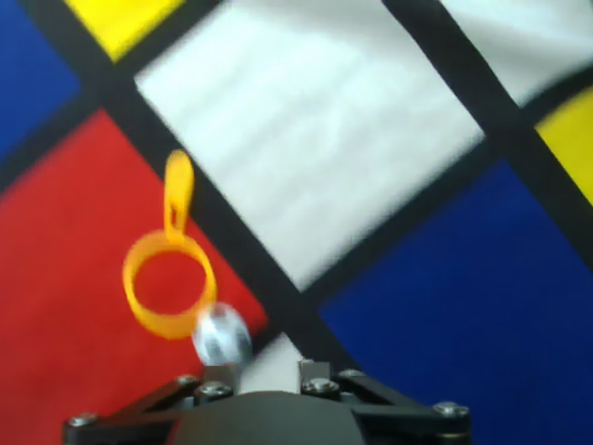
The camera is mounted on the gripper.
**What's the camera depth reading for the spot at <185, 346>? Round it.**
Its depth is about 0.37 meters.

**From the camera, how far is the spot at <78, 388>? Round it.**
The spot at <78, 388> sits about 0.37 meters away.

**I need the actual distance from the spot at <372, 129> to the spot at <258, 343>, not the on-screen one. Round it.**
It comes to 0.16 meters.

**Would you say the spot at <397, 262> sits under 0.82 meters away from the camera? Return a boolean.**
True

**So how far away from us is the spot at <180, 87> in this picture? Round it.**
Approximately 0.36 meters.

**how far away is the spot at <167, 263> from the camera in this shot
Round it.**
It's about 0.37 meters away.

**what is distance between the spot at <78, 388> and the spot at <397, 262>
Round it.**
approx 0.23 meters

